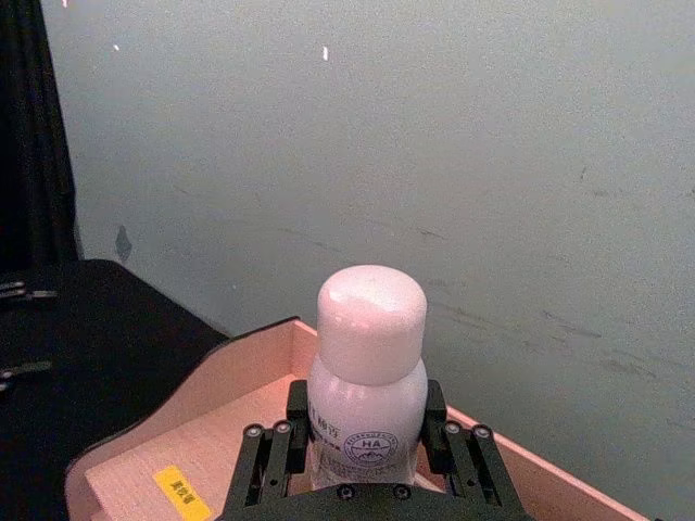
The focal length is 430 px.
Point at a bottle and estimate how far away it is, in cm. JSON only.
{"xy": [367, 377], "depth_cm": 12.4}
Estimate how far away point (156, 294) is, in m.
0.700
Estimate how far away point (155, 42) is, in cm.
57.1
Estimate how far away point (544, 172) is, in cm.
29.2
